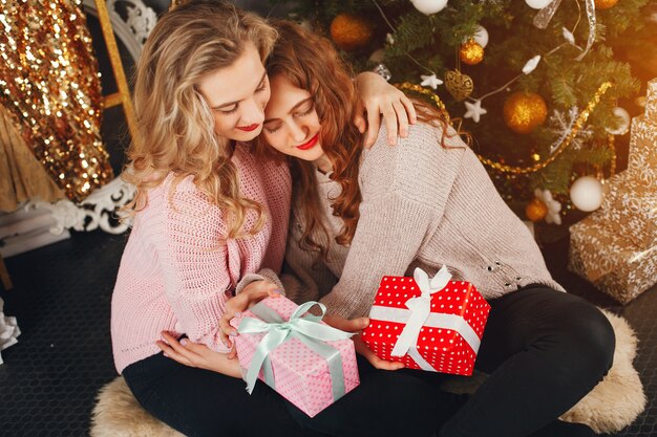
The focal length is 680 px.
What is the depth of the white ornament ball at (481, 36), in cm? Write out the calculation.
Edges: (486, 29), (477, 43)
True size ≈ 4.8 cm
Apparent size = √((486 - 477)² + (43 - 29)²) = 17 px
Depth = focal length × true size / apparent size = 680 × 4.8 / 17 = 192.0 cm
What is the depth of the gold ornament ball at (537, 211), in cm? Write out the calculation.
Edges: (535, 198), (535, 222)
True size ≈ 8.0 cm
Apparent size = 222 - 198 = 24 px
Depth = focal length × true size / apparent size = 680 × 8.0 / 24 = 226.7 cm
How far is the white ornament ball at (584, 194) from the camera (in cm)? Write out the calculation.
Edges: (586, 176), (586, 212)
True size ≈ 11.2 cm
Apparent size = 212 - 176 = 36 px
Depth = focal length × true size / apparent size = 680 × 11.2 / 36 = 211.6 cm
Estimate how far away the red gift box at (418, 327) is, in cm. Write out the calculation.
Edges: (373, 302), (483, 333)
True size ≈ 25.1 cm
Apparent size = √((483 - 373)² + (333 - 302)²) = 114 px
Depth = focal length × true size / apparent size = 680 × 25.1 / 114 = 149.7 cm
